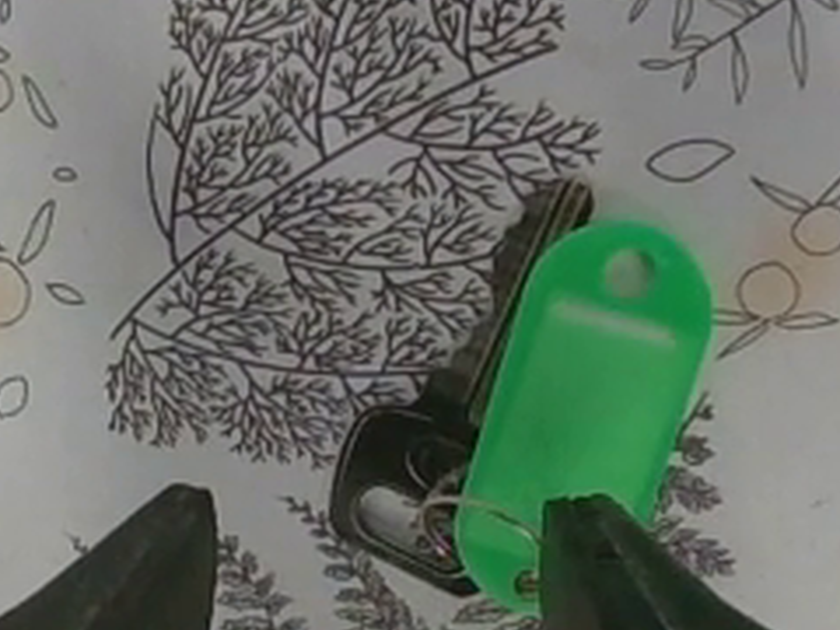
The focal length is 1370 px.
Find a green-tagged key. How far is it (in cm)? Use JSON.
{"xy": [600, 365], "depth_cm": 15.2}
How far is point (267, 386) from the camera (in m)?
0.170
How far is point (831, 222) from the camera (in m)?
0.153
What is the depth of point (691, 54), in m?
0.152
